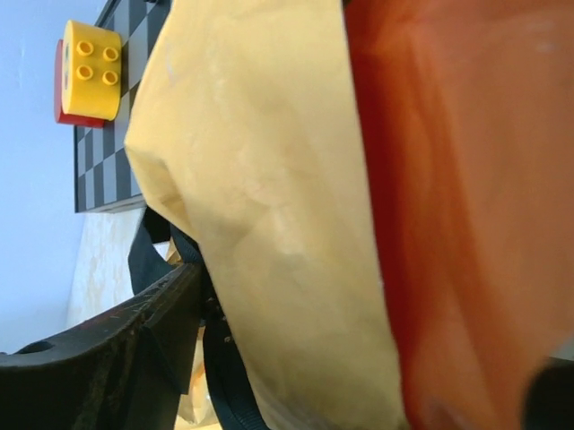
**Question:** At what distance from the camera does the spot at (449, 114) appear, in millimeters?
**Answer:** 110 mm.

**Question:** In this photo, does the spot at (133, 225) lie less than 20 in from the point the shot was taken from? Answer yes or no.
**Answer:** Yes.

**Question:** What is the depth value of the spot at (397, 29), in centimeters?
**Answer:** 11.3 cm.

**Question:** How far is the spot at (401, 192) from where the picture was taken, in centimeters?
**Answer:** 11.1 cm.

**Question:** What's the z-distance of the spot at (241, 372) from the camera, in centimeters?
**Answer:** 12.2 cm.

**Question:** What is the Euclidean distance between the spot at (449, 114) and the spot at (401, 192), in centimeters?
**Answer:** 2.6 cm.

